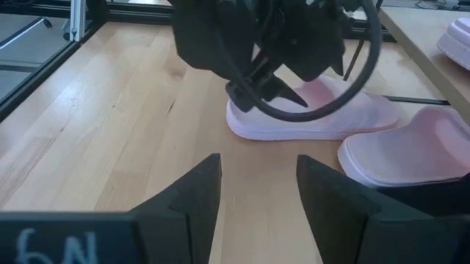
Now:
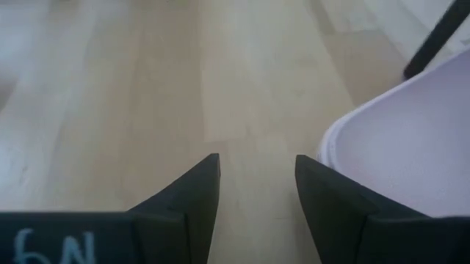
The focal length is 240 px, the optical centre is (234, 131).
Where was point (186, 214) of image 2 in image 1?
on the gripper
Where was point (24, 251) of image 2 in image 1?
on the gripper
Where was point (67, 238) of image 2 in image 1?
on the gripper
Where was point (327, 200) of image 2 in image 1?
on the gripper
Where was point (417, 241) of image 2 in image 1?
on the gripper
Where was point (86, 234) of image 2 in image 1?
on the gripper
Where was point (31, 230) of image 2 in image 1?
on the gripper
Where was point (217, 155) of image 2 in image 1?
on the gripper
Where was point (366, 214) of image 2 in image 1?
on the gripper
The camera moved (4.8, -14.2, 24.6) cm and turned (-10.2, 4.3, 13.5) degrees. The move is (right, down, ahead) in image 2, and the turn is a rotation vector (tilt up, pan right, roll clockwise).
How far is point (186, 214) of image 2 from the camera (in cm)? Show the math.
Same point in image 1: it moves with the camera, so can't triangulate
Depth ≈ 6.4 cm
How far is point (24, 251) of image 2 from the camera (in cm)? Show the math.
Same point in image 1: it moves with the camera, so can't triangulate
Depth ≈ 3.8 cm
